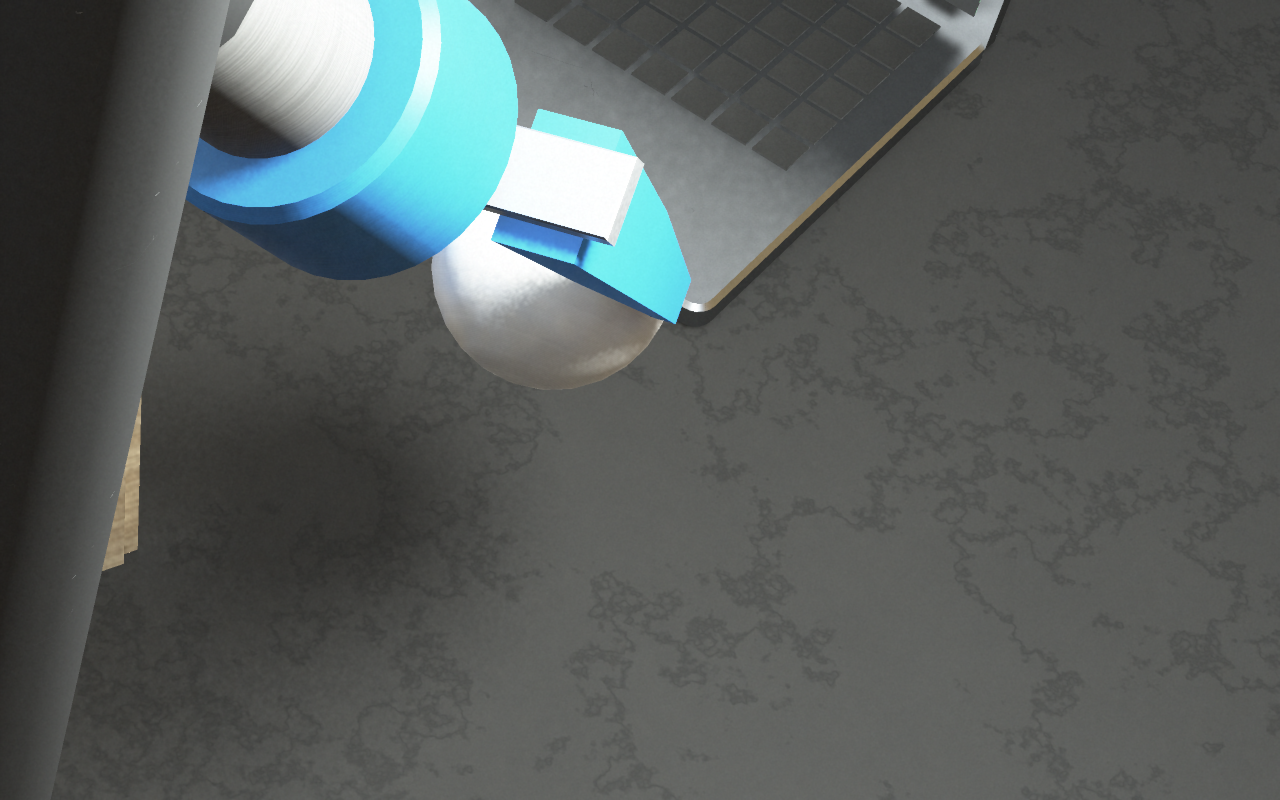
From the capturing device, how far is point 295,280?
1.014 m

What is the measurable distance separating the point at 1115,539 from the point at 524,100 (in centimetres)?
27.6

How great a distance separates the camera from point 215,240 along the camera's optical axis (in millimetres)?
1020

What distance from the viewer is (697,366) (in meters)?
1.016

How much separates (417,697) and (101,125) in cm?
49.4

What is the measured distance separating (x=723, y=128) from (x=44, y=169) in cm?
65.9

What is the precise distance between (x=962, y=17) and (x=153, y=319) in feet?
2.291

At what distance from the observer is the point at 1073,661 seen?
95.6 centimetres

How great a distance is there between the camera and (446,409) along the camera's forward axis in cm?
98.6

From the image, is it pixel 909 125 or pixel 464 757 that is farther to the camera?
pixel 909 125

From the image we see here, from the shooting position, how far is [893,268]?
1.062m

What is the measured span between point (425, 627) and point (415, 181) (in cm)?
32.6

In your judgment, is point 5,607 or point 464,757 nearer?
point 5,607

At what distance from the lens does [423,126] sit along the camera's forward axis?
0.614 meters

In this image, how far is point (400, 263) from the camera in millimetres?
652

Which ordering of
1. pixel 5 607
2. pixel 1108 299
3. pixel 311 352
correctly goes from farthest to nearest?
pixel 1108 299
pixel 311 352
pixel 5 607

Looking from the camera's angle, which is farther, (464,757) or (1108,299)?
(1108,299)

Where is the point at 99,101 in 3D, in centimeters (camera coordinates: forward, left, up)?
(43.0, 8.2, 4.5)

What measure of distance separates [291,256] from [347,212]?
0.033m

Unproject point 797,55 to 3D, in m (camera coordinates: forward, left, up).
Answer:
(1.112, -0.062, 0.135)

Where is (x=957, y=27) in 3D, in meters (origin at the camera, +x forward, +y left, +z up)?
(1.136, -0.127, 0.149)

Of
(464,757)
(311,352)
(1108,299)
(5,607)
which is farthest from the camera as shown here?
(1108,299)

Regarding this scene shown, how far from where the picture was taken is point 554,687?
918mm
